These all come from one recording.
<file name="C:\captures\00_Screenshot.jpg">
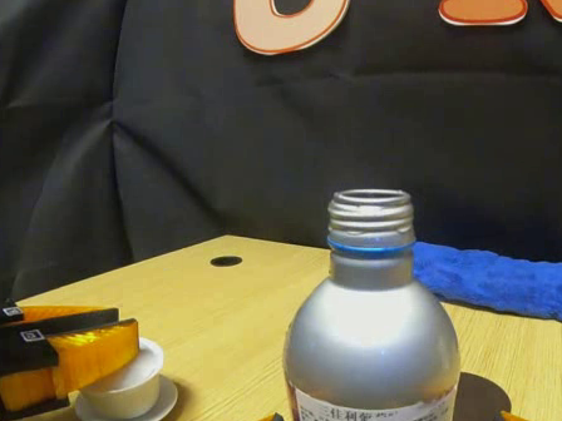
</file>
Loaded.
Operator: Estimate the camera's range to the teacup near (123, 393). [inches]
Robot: 9.0 in
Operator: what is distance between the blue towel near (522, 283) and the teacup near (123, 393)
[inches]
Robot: 15.8 in
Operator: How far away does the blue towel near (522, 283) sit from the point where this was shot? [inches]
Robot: 14.7 in
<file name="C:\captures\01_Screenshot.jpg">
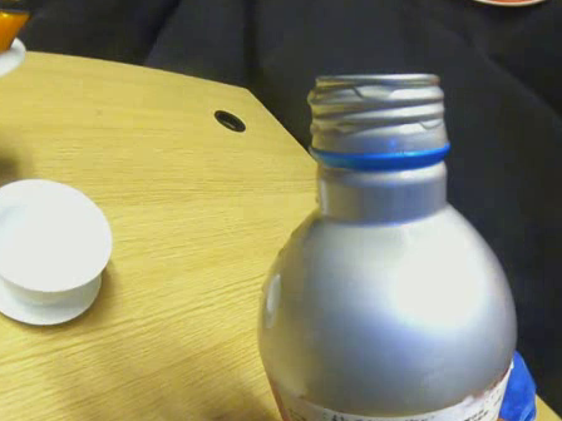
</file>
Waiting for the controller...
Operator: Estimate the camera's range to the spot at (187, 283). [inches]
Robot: 12.7 in
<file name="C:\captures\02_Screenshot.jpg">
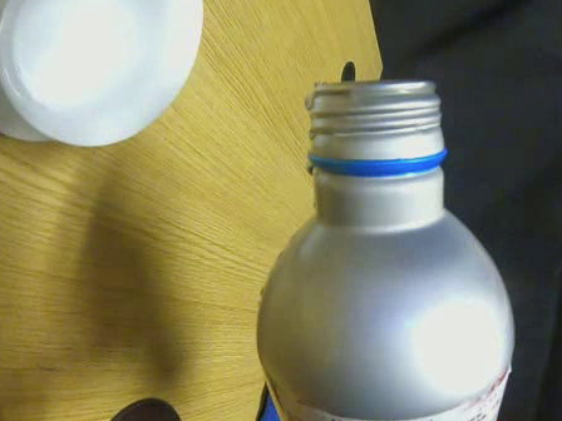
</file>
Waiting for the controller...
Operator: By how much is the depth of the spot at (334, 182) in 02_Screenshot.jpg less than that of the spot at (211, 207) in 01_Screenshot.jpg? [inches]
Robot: 13.5 in
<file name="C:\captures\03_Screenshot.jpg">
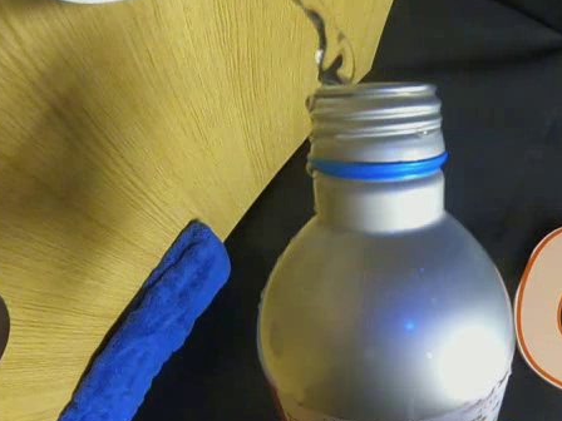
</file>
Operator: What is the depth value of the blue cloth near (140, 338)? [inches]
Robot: 13.6 in
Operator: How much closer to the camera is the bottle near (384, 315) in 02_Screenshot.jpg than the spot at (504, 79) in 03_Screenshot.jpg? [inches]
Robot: 17.1 in
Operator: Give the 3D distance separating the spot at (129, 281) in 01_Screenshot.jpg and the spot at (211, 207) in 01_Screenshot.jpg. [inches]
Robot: 5.7 in
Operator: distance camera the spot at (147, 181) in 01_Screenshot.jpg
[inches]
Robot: 15.8 in
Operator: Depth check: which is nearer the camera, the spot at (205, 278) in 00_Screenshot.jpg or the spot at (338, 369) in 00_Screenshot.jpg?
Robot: The spot at (338, 369) in 00_Screenshot.jpg
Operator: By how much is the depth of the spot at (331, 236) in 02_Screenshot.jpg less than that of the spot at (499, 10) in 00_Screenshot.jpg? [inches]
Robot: 11.4 in
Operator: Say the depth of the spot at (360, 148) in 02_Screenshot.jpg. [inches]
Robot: 2.6 in
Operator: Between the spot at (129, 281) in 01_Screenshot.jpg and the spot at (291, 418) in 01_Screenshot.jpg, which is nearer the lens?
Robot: The spot at (291, 418) in 01_Screenshot.jpg
